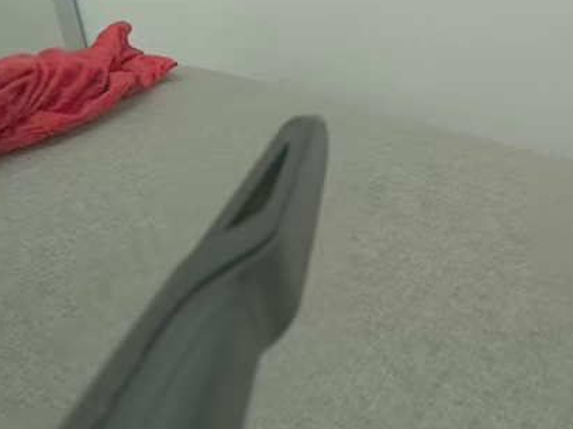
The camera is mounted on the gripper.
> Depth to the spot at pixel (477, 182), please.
Estimated at 39.5 cm.
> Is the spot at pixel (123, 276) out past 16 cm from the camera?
yes
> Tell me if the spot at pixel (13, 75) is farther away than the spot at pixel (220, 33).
no
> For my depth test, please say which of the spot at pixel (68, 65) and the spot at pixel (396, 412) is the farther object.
I'd go with the spot at pixel (68, 65).
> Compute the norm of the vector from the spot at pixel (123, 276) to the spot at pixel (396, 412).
approx 15.7 cm
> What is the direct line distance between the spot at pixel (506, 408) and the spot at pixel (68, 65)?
Best guess: 40.7 cm.
